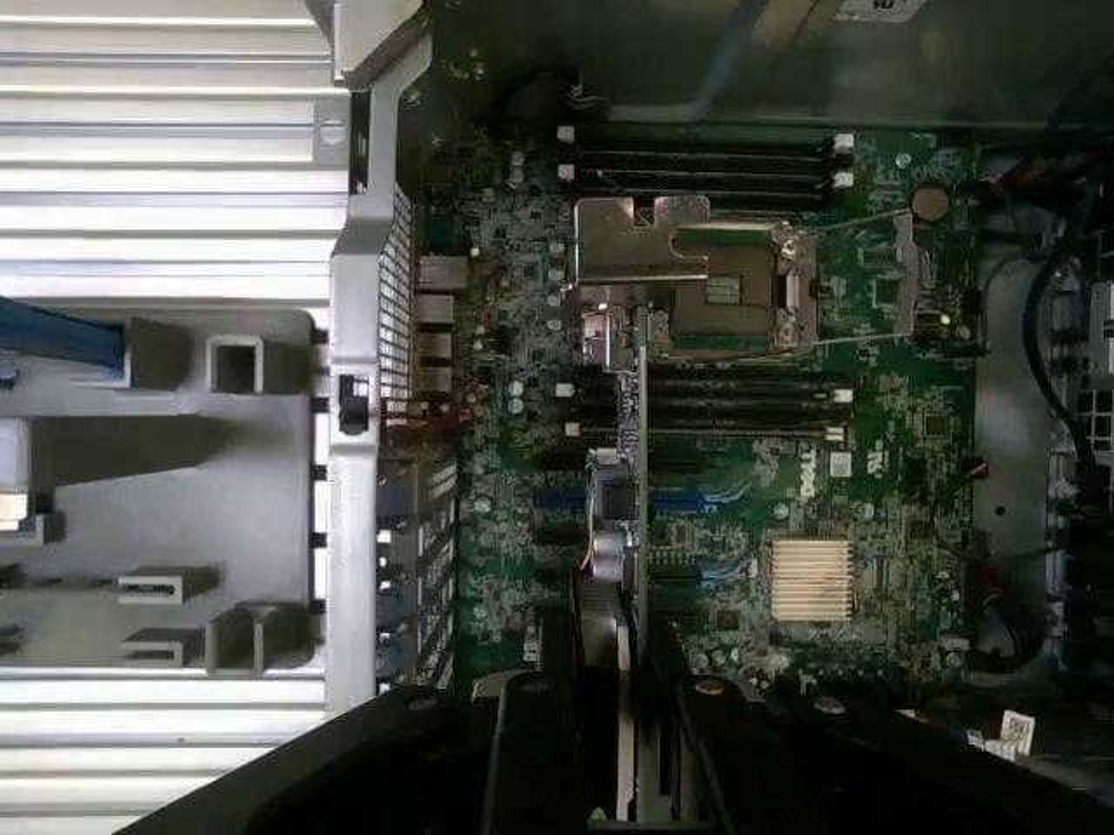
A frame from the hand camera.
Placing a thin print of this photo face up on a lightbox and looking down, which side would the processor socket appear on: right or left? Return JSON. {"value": "right"}
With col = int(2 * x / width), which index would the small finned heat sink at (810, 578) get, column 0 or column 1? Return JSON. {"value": "column 1"}
